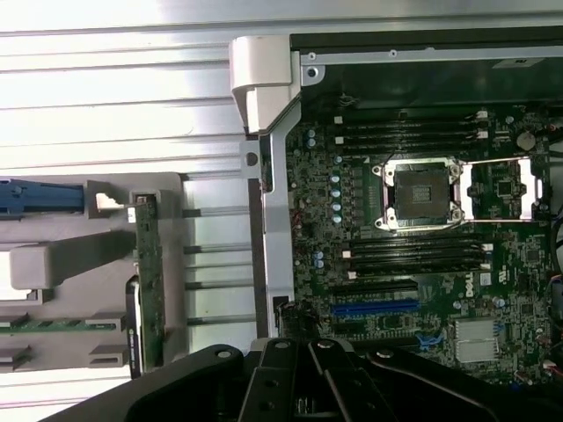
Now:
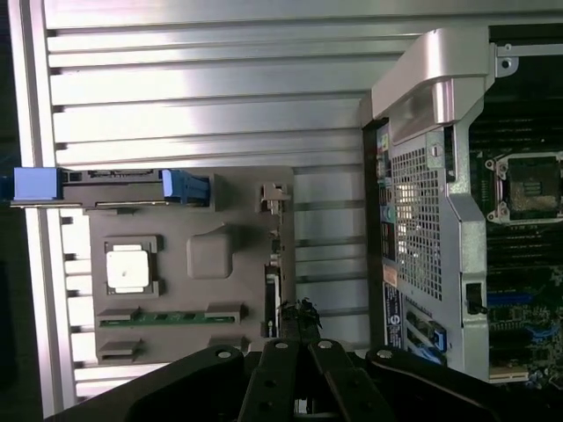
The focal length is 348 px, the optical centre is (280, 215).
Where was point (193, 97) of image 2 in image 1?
[80, 103]
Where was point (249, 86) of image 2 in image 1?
[136, 93]
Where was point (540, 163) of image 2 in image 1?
[429, 169]
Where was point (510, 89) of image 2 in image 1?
[378, 94]
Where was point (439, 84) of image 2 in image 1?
[248, 93]
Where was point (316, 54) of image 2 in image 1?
[203, 60]
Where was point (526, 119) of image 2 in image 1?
[413, 124]
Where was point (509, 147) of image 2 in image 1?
[398, 152]
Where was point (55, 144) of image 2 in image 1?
out of view
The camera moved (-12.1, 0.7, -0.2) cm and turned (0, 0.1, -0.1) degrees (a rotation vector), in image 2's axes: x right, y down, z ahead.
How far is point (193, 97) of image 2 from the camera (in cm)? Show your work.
Match in image 1: (80, 103)
Lens distortion: small
With the camera's turn undone = (80, 103) rotated by (0, -0.1, 0.1) degrees = (79, 103)
Shift in x = 79 - 193 = -114 px
Pixels from centre = 79 - 280 = -201 px
Depth = (focal length × move right - pixels from centre × move ahead) / shift = (348 × (-12.1) - (-201) × (-0.2)) / (-114) = (-4210.8 - 40.2) / (-114) = -4251 / (-114) = 37.3 cm
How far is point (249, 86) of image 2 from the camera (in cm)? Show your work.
Match in image 1: (136, 93)
Lens distortion: small
With the camera's turn undone = (136, 93) rotated by (0, -0.1, 0.1) degrees = (136, 93)
Shift in x = 136 - 249 = -113 px
Pixels from centre = 136 - 280 = -144 px
Depth = (focal length × move right - pixels from centre × move ahead) / shift = (348 × (-12.1) - (-144) × (-0.2)) / (-113) = (-4210.8 - 28.8) / (-113) = -4239.6 / (-113) = 37.5 cm
